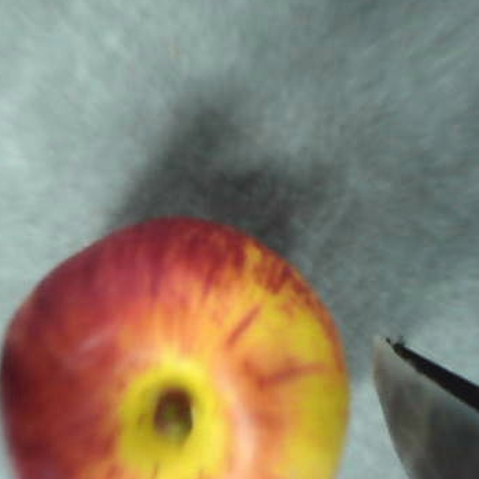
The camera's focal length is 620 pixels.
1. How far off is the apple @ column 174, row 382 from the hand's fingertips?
0.016 metres.
